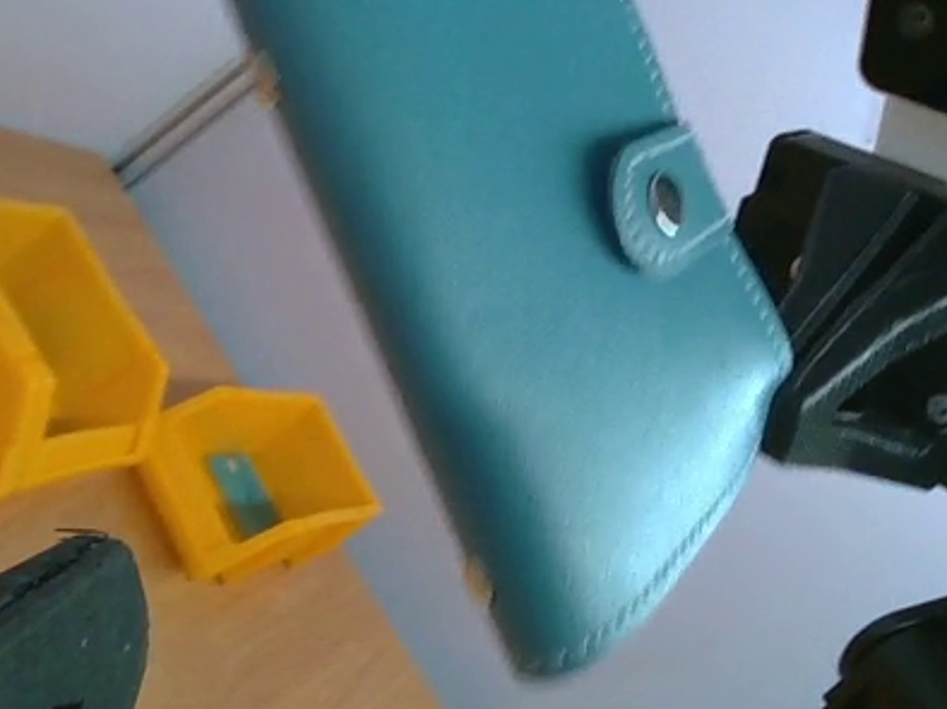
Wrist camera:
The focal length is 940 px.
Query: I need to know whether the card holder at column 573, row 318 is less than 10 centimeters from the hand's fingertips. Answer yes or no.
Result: yes
